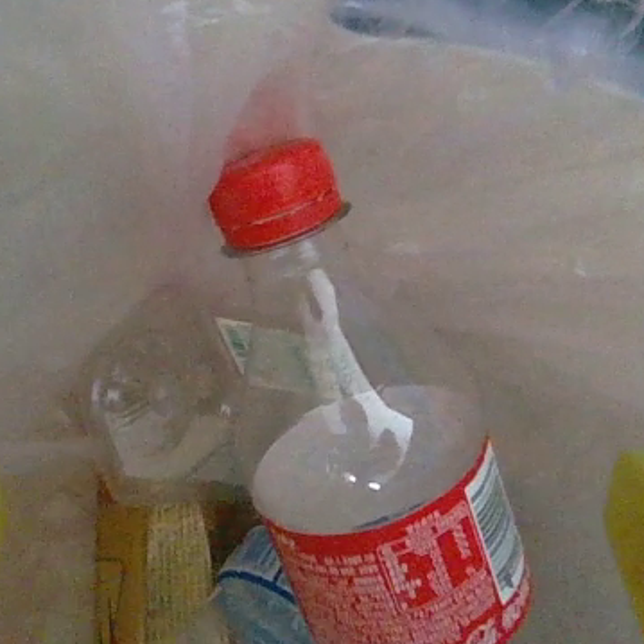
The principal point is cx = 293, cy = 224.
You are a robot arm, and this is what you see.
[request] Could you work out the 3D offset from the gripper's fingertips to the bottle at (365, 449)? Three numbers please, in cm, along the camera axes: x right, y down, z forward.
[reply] (1.5, 1.6, 6.5)
